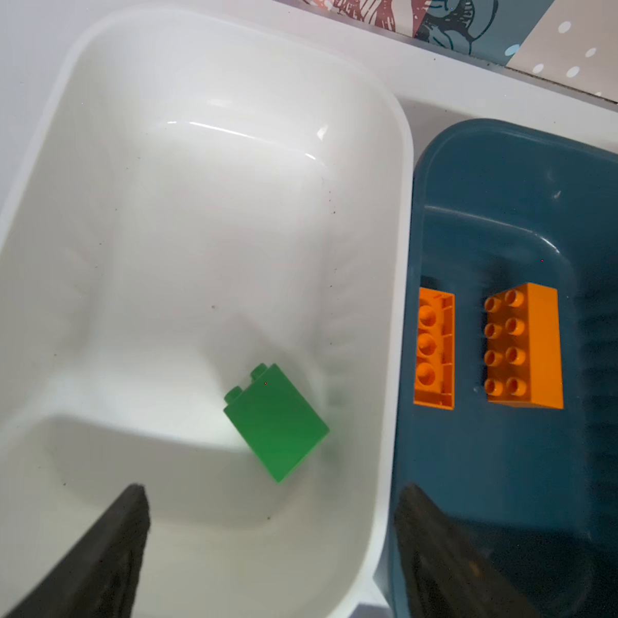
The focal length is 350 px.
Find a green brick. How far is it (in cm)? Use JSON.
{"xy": [279, 426], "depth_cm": 16.0}
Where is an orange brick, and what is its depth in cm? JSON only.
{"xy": [524, 382], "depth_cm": 18.7}
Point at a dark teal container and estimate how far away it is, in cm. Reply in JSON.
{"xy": [599, 498], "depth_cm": 19.9}
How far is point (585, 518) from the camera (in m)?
0.200
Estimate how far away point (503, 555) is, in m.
0.191
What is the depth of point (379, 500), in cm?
12.8
